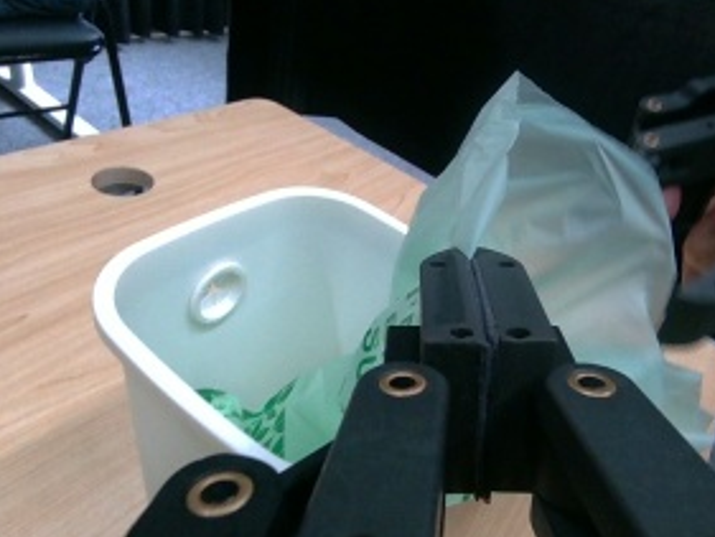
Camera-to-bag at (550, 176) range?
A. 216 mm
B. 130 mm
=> B
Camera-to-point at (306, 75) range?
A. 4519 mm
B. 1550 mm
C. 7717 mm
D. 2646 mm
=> B
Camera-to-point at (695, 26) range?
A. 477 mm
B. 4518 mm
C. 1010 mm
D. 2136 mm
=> C
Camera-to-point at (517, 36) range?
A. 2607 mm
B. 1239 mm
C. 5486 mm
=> B
